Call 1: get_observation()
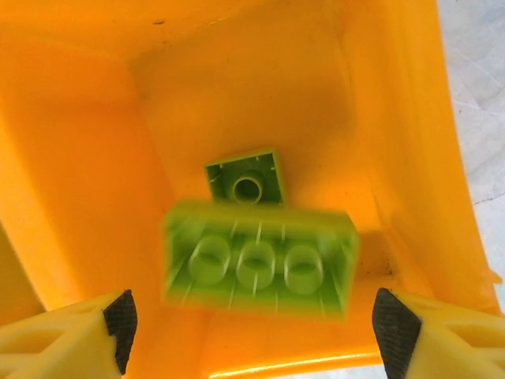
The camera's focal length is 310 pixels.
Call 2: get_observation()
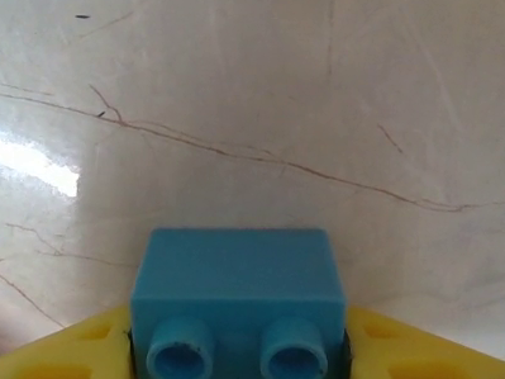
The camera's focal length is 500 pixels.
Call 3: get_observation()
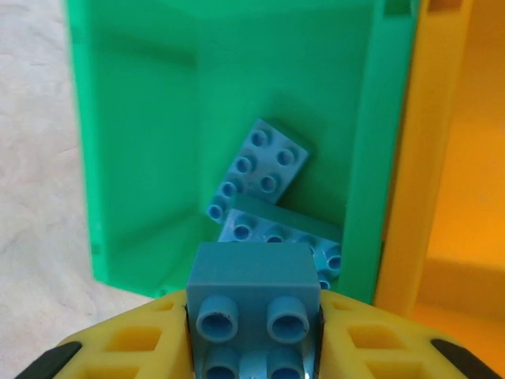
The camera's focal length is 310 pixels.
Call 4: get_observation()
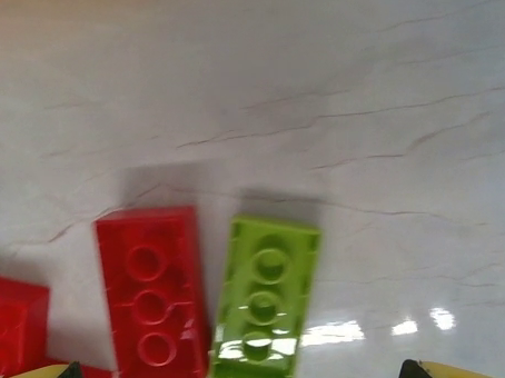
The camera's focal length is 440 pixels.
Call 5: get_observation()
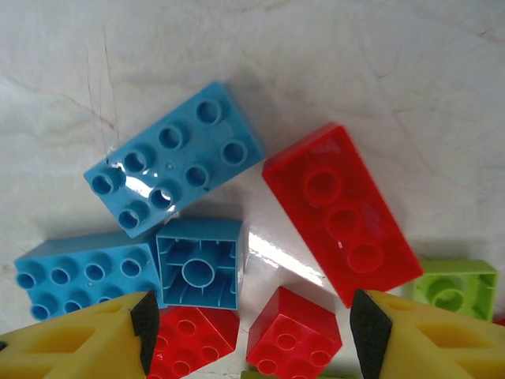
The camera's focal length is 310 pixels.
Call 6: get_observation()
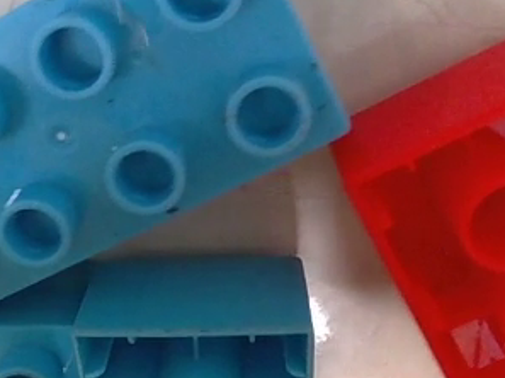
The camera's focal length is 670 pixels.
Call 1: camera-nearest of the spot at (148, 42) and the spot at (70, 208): the spot at (70, 208)
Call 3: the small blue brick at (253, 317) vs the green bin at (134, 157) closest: the small blue brick
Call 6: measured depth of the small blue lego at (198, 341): 9.5cm
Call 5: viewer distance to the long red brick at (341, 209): 10.9cm
